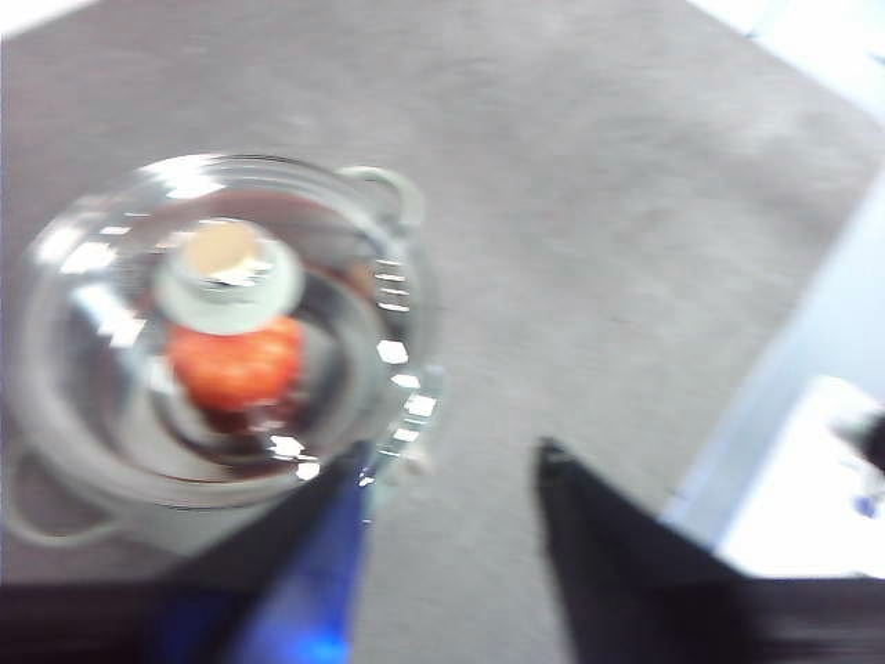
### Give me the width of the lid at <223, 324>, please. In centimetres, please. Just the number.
23

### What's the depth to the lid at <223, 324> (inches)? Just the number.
13

